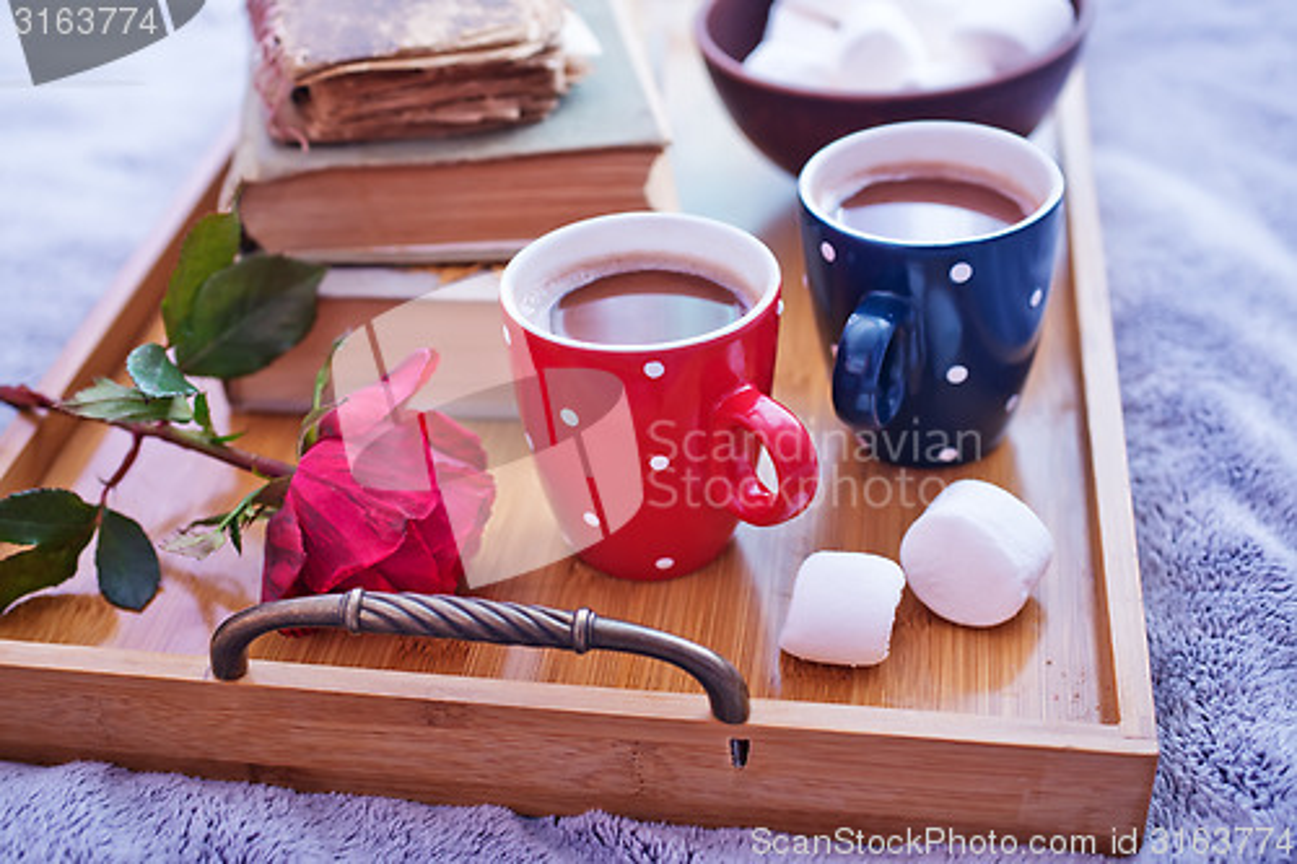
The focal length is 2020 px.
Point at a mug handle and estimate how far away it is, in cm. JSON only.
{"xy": [779, 450], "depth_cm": 52.8}
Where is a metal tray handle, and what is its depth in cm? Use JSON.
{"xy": [478, 626], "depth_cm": 49.0}
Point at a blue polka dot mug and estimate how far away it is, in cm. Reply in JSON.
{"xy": [929, 281], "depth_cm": 57.0}
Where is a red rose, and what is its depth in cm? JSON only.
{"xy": [382, 499], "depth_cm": 54.6}
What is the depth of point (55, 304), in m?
0.80
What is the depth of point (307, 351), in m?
0.66
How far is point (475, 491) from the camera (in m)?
0.57
